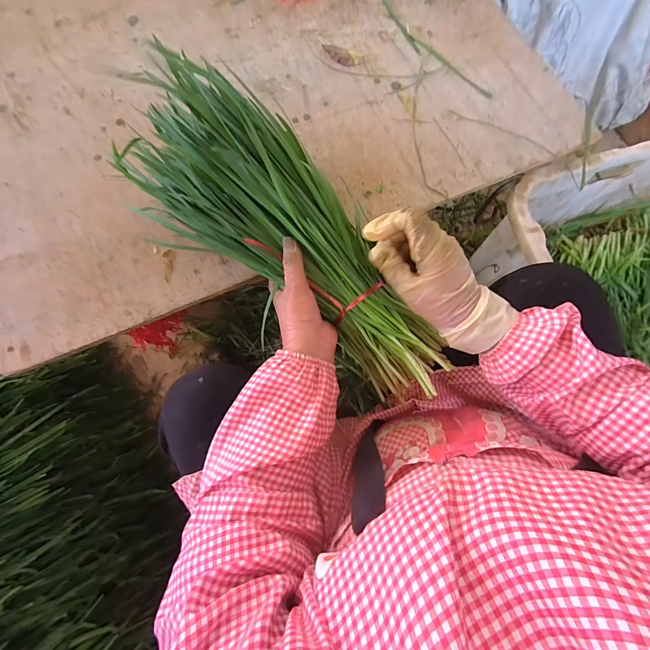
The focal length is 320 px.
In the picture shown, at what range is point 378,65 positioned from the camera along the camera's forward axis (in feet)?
1.75

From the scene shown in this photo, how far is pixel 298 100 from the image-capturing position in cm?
51.4

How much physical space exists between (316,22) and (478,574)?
2.498 feet

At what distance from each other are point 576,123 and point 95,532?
0.97m

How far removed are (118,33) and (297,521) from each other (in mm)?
776

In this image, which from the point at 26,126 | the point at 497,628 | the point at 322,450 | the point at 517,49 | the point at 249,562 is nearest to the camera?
the point at 497,628

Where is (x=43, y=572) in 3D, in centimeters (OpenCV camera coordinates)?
(-36.5, 32.1, 42.0)

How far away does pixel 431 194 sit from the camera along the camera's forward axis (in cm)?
47.3

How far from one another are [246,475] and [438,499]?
15.4cm

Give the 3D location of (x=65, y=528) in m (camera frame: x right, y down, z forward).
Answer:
(-0.376, 0.294, 0.468)

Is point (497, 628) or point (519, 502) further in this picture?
point (519, 502)

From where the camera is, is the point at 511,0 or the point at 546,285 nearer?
the point at 546,285

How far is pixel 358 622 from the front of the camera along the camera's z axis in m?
0.17

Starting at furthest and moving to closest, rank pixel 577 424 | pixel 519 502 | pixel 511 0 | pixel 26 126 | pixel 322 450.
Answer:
pixel 511 0, pixel 26 126, pixel 322 450, pixel 577 424, pixel 519 502

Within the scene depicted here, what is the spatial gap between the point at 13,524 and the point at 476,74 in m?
0.96

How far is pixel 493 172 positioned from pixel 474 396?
333 mm

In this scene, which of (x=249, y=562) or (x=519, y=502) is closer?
(x=519, y=502)

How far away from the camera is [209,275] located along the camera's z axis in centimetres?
43.4

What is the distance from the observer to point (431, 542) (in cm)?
17.3

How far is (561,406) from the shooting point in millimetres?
263

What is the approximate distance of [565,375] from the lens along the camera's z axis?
269mm

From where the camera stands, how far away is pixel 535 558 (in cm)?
15.1

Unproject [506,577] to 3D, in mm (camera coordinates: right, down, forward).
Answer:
(90, 124, 160)
